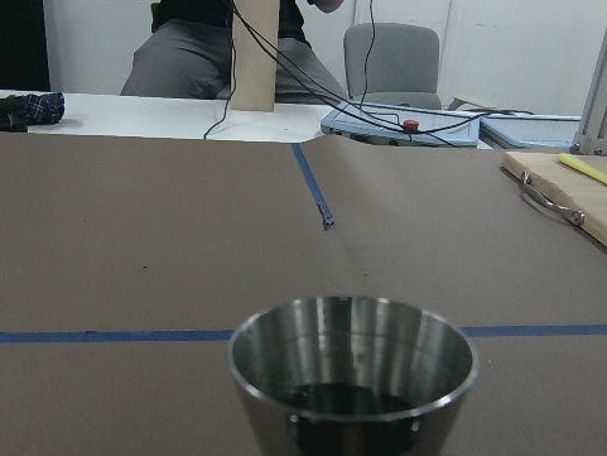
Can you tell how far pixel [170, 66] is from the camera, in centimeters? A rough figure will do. 146
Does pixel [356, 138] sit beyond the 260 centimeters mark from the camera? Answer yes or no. No.
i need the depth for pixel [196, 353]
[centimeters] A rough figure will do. 32
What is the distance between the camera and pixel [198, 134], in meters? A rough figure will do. 1.09
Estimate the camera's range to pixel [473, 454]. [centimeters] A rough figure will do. 27
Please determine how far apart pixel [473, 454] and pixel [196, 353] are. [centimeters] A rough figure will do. 15
